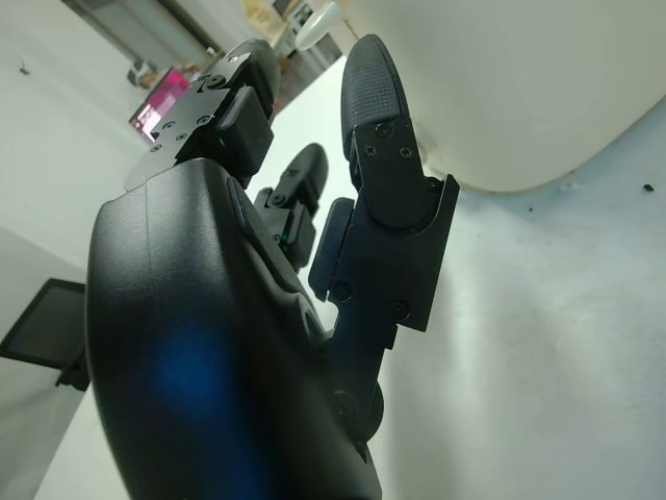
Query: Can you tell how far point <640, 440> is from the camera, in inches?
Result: About 3.2 in.
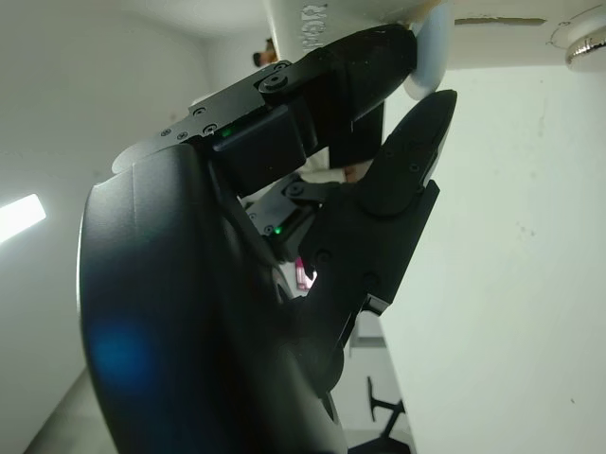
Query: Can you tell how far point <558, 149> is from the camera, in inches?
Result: About 7.4 in.
